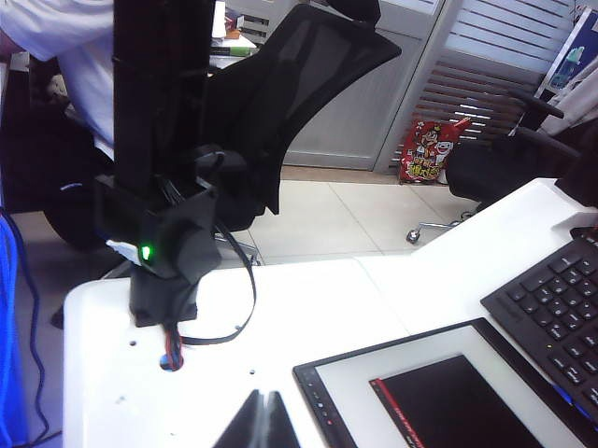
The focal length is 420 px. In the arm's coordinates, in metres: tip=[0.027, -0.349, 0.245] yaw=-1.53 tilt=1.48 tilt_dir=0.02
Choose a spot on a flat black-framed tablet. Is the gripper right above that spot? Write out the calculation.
Flat black-framed tablet: pixel (420, 392)
Spot straight below the gripper: below the image
Gap right in the image ≈ 0.156 m
Gap up in the image ≈ 0.168 m
Image right, in the arm's axes = (cos(yaw), sin(yaw)) = (cos(-1.53), sin(-1.53)) = (0.041, -0.999)
Image up, in the arm's axes = (-sin(yaw), cos(yaw)) = (0.999, 0.041)
Move = gap right · image right + gap up · image up = 0.156 · (0.041, -0.999) + 0.168 · (0.999, 0.041) = (0.174, -0.149) m
Target = tip + move = (0.027, -0.349) + (0.174, -0.149) = (0.201, -0.498) m
Length of the move = √(0.174² + (-0.149)²) = 0.229 m
Lined up (within 0.02 m)? 0.229 ≥ 0.02, so no
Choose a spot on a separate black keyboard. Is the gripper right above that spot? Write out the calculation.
Separate black keyboard: pixel (561, 309)
Spot straight below the gripper: below the image
Gap right in the image ≈ 0.316 m
Gap up in the image ≈ 0.263 m
Image right, in the arm's axes = (cos(yaw), sin(yaw)) = (cos(-1.53), sin(-1.53)) = (0.041, -0.999)
Image up, in the arm's axes = (-sin(yaw), cos(yaw)) = (0.999, 0.041)
Move = gap right · image right + gap up · image up = 0.316 · (0.041, -0.999) + 0.263 · (0.999, 0.041) = (0.276, -0.305) m
Target = tip + move = (0.027, -0.349) + (0.276, -0.305) = (0.303, -0.654) m
Length of the move = √(0.276² + (-0.305)²) = 0.411 m
Lined up (within 0.02 m)? 0.411 ≥ 0.02, so no
